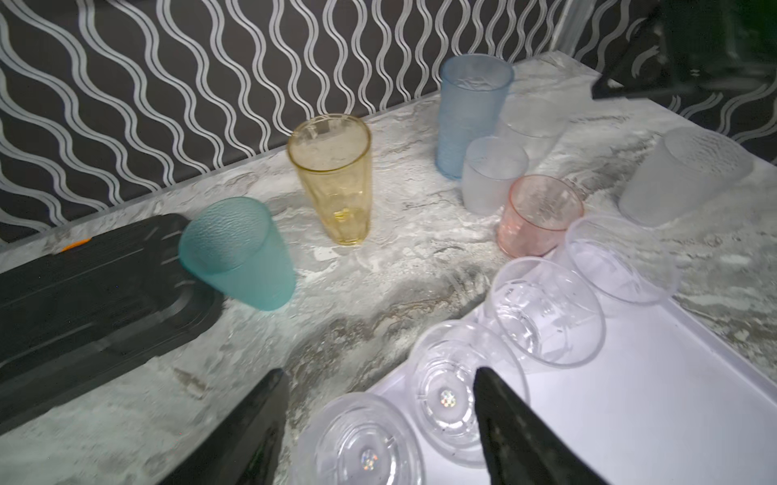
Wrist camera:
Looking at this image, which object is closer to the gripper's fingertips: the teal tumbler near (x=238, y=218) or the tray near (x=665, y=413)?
the teal tumbler

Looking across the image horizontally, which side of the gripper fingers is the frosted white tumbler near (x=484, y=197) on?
right

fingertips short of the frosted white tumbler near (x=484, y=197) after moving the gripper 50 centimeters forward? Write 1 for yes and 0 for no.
0

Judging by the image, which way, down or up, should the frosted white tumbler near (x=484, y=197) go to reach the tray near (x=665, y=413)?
down

